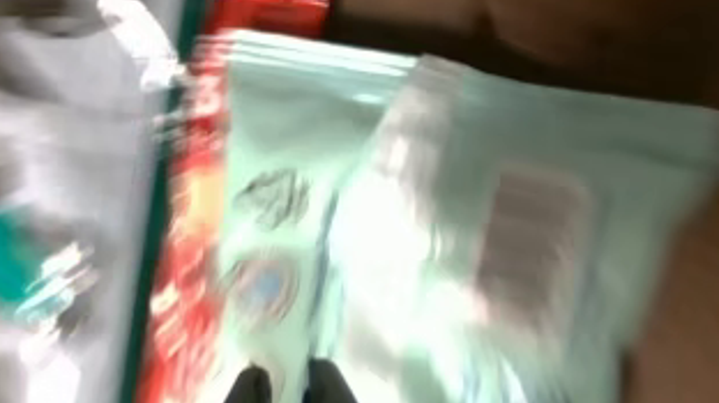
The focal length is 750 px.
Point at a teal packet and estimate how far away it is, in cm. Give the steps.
Position in the image: (521, 194)
Opposite edges: (328, 251), (626, 350)
Apparent size = sqrt((626 - 328)^2 + (350 - 251)^2) = 314 px
Real size ≈ 6.1 cm
Distance from the camera = focal length * real size / apparent size = 750 * 6.1 / 314 = 14.6 cm
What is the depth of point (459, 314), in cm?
14.9
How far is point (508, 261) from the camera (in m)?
0.145
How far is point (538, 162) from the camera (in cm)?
14.1
